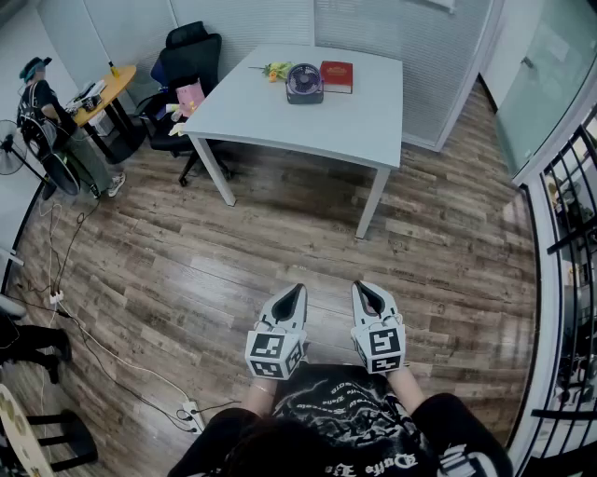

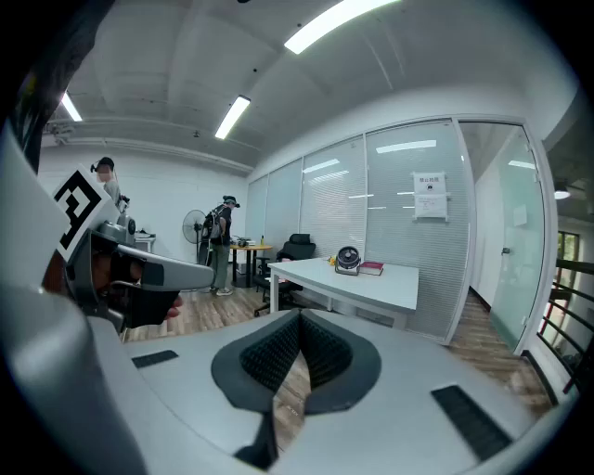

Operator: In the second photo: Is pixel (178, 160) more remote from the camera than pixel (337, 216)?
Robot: Yes
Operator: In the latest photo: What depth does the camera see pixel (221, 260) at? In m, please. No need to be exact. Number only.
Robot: 2.0
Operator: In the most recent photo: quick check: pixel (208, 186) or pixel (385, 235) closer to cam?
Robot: pixel (385, 235)
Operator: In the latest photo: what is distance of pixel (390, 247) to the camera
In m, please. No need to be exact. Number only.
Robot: 1.4
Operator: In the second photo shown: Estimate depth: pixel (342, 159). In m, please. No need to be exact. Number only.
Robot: 1.8
